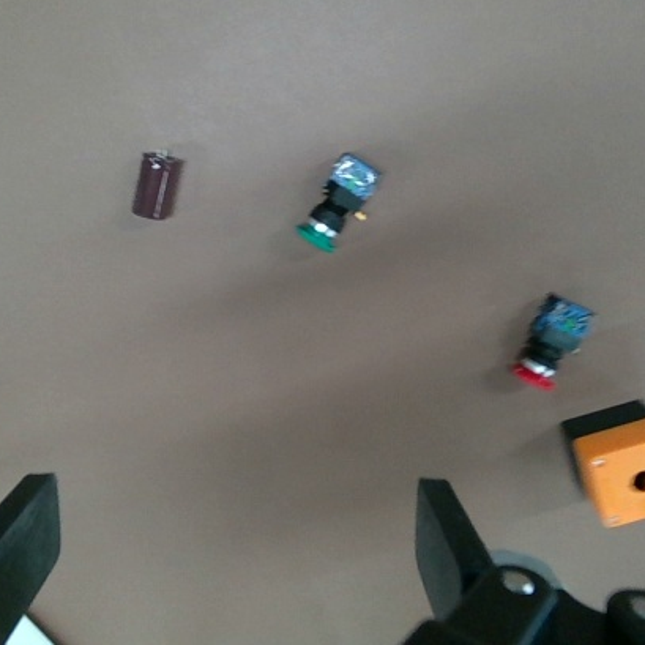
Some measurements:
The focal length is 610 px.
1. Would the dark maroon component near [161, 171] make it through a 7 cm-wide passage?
Yes
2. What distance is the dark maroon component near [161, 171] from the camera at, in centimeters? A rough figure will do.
It's roughly 49 cm from the lens.
